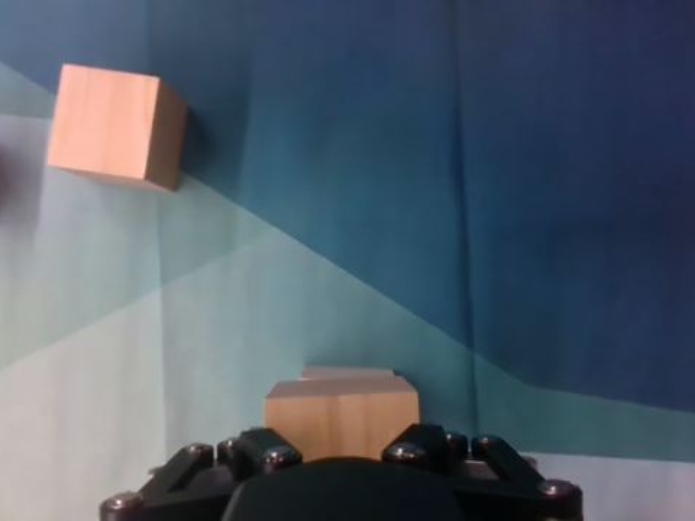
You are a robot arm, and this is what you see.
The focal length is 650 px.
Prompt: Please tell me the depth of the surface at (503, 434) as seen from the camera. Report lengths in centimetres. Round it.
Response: It's roughly 43 cm from the lens.

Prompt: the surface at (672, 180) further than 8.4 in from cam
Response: yes

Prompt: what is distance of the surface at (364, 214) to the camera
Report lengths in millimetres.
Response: 437 mm from the camera.

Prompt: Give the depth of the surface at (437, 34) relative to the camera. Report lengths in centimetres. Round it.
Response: Roughly 44 cm.

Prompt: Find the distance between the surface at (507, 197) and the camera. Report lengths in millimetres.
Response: It's roughly 436 mm from the lens.

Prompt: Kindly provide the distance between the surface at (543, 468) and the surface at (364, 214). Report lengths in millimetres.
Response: About 204 mm.

